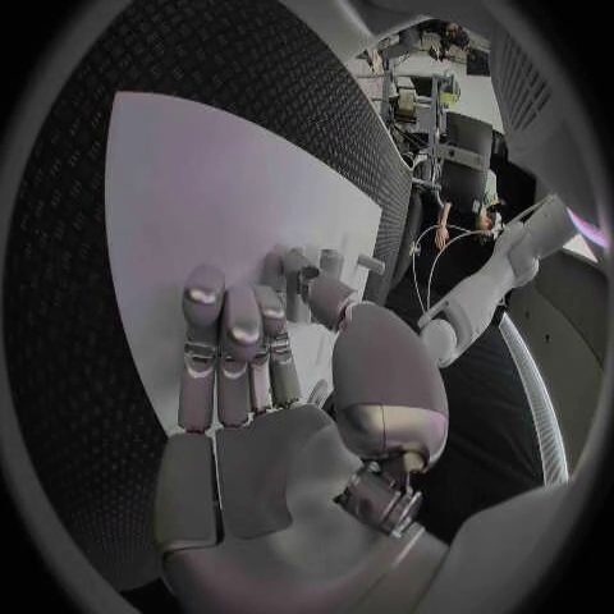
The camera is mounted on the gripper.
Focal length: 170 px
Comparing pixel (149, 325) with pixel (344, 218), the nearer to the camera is pixel (149, 325).
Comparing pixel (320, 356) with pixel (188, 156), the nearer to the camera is pixel (188, 156).
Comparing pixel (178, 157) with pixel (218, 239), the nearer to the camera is pixel (178, 157).
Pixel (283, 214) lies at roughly 125 mm from the camera.
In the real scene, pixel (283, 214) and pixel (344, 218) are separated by 102 mm, point to point.
